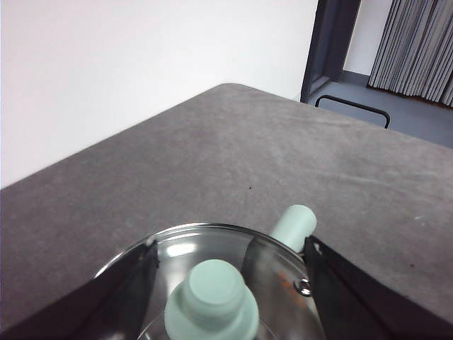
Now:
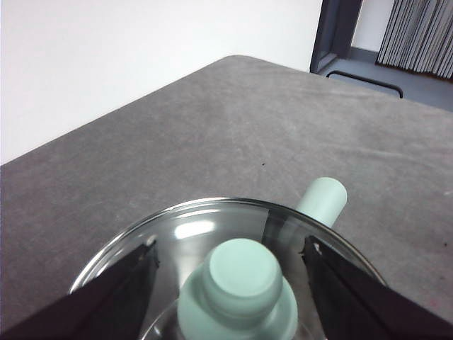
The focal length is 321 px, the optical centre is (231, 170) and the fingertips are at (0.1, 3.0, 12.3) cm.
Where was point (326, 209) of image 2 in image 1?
[297, 233]
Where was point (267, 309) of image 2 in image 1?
[232, 314]
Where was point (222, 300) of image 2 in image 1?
[198, 307]
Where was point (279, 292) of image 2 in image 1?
[242, 300]
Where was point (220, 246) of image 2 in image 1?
[198, 265]
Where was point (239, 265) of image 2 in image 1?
[212, 280]
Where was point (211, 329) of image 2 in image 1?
[190, 329]
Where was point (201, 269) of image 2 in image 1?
[183, 283]
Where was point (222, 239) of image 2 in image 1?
[202, 259]
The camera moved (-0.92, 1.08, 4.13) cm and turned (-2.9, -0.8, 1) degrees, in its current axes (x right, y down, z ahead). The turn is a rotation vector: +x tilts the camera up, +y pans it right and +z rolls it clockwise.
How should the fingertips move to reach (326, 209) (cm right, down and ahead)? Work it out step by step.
Same point in image 1: (297, 233)
Lens distortion: small
Corrected for the turn = (297, 233) rotated by (2.9, 0.8, -1) degrees = (302, 215)
Shift in x = 302 - 326 = -24 px
Pixels from centre = 302 - 231 = 71 px
Depth = (focal length * move right - pixels from centre * move ahead) / shift = (321 * (-0.92) - 71 * 4.13) / (-24) = (-295.32 - 293.23) / (-24) = -588.55 / (-24) = 24.5 cm
Right of the camera = (x - centre x) * depth / focal length = (326 - 231) * 24.5 / 321 = 7.3 cm
Down from the camera = (y - centre y) * depth / focal length = (209 - 170) * 24.5 / 321 = 3.0 cm
Offset = (right, down, depth) - fingertips = (7.3, 3.0, 24.5) - (0.1, 3.0, 12.3) = (7.2, 0.0, 12.2) cm
Would closing now pinch that exact spot? no
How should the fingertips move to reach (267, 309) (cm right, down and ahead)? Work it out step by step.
Same point in image 1: (232, 314)
Lens distortion: small
Corrected for the turn = (232, 314) rotated by (2.9, 0.8, -1) degrees = (239, 295)
Shift in x = 239 - 267 = -28 px
Pixels from centre = 239 - 231 = 8 px
Depth = (focal length * move right - pixels from centre * move ahead) / shift = (321 * (-0.92) - 8 * 4.13) / (-28) = (-295.32 - 33.04) / (-28) = -328.36 / (-28) = 11.7 cm
Right of the camera = (x - centre x) * depth / focal length = (267 - 231) * 11.7 / 321 = 1.3 cm
Down from the camera = (y - centre y) * depth / focal length = (309 - 170) * 11.7 / 321 = 5.1 cm
Offset = (right, down, depth) - fingertips = (1.3, 5.1, 11.7) - (0.1, 3.0, 12.3) = (1.2, 2.1, -0.6) cm
Would closing now pinch that exact spot? maybe
